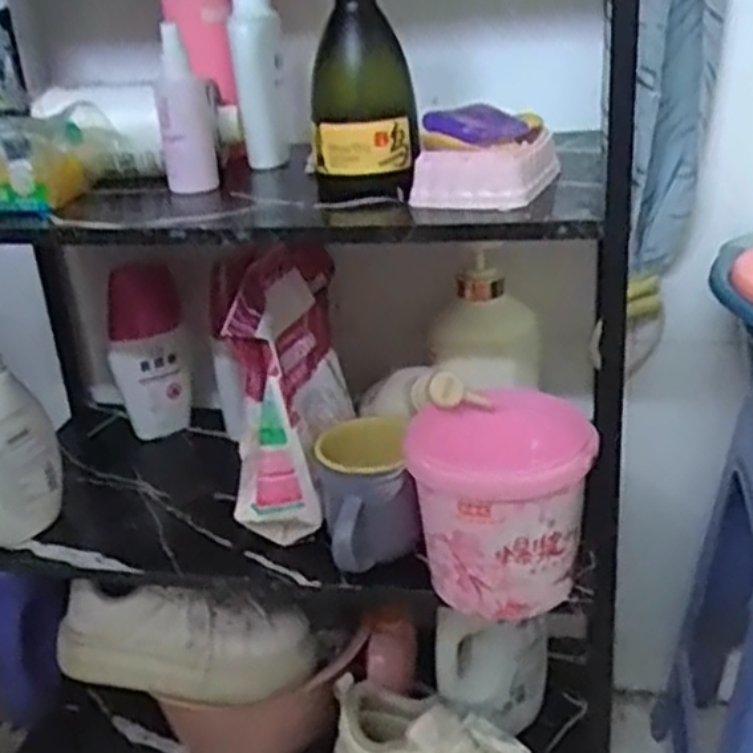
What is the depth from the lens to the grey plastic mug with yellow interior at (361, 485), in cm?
72.7
